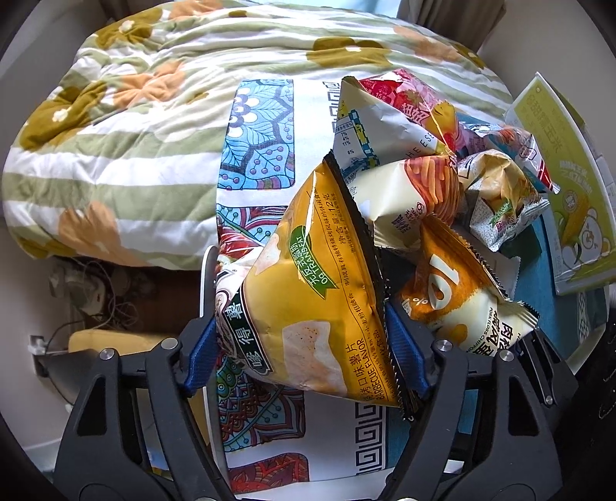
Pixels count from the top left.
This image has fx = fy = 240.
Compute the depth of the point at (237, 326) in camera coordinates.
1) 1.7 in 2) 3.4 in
2
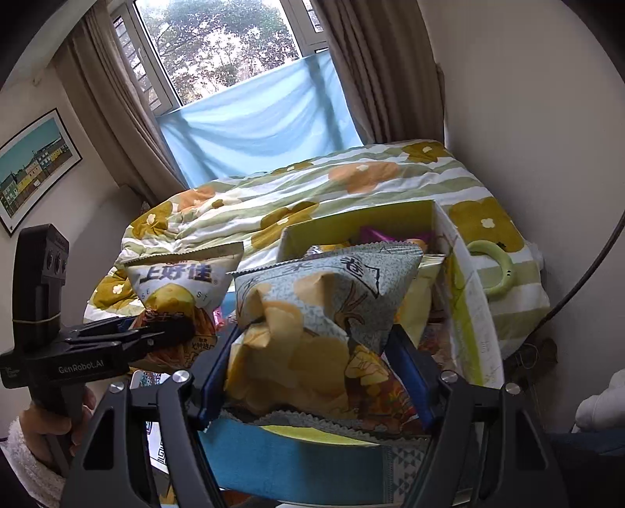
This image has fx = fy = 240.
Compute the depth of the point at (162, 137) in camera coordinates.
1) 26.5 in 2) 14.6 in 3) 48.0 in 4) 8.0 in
3
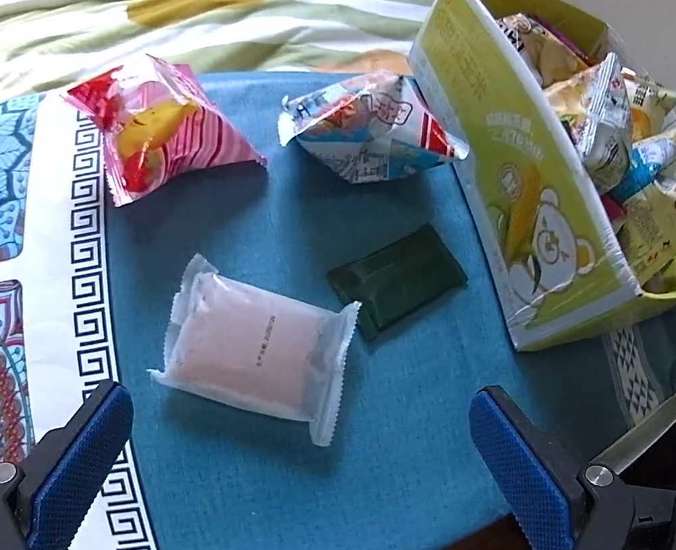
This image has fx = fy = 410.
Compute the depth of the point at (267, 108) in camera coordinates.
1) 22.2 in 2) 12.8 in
2
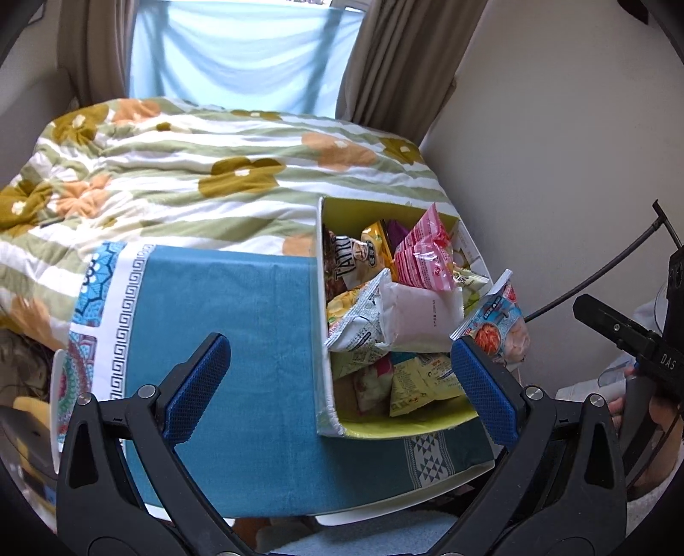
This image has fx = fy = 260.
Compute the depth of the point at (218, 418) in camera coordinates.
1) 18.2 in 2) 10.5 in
2
